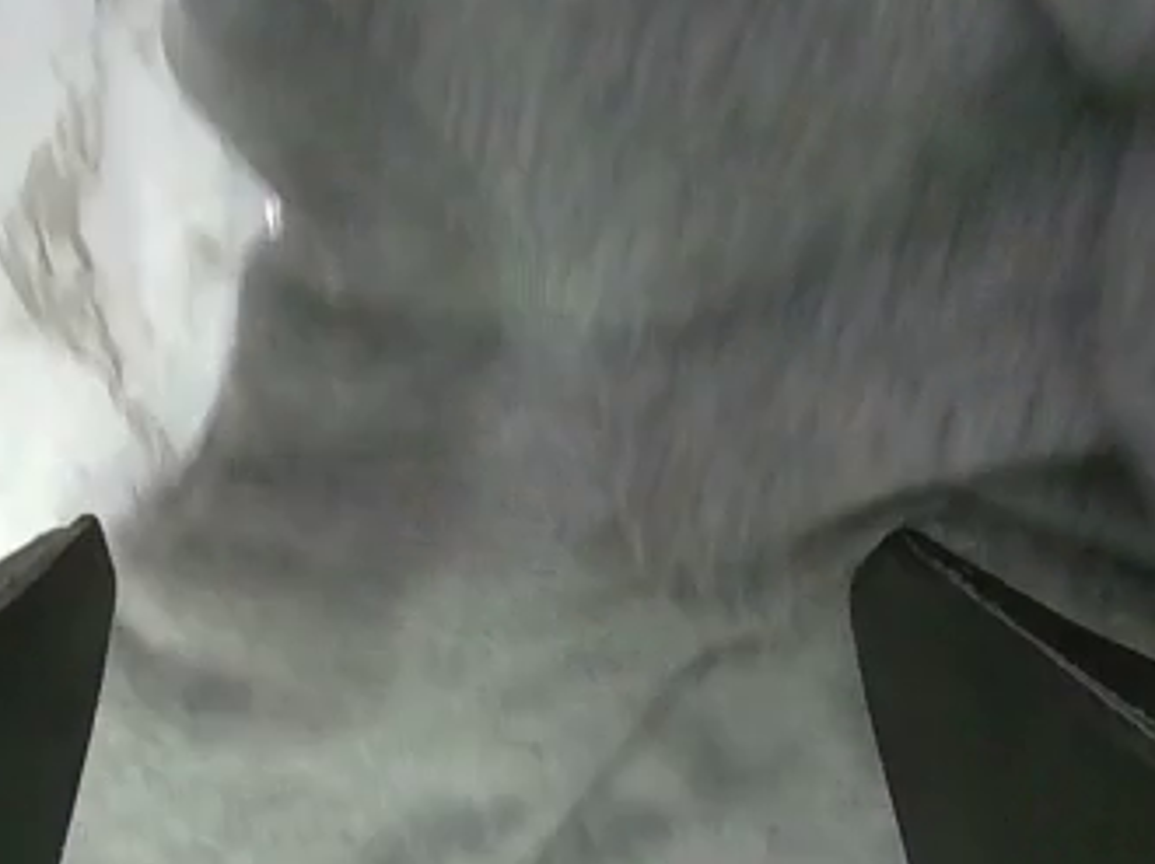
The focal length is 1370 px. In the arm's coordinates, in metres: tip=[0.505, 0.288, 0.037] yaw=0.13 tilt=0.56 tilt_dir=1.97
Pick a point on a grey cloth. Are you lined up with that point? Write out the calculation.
Grey cloth: at (855, 33)
Going straight down, the gripper lands at: (494, 519)
Offset right in the picture: about 0.038 m
Offset up in the picture: about 0.057 m
Picture right, in the arm's axes = (cos(yaw), sin(yaw)) = (cos(0.13), sin(0.13)) = (0.992, 0.130)
Picture up, in the arm's axes = (-sin(yaw), cos(yaw)) = (-0.130, 0.992)
Move = offset right * picture right + offset up * picture up = 0.038 * (0.992, 0.130) + 0.057 * (-0.130, 0.992) = (0.030, 0.061) m
Goal = tip + move = (0.505, 0.288) + (0.030, 0.061) = (0.535, 0.349) m
Distance to move = sqrt(0.030^2 + 0.061^2) = 0.068 m
Lined up (within 0.02 m)? 0.068 >= 0.02, so no
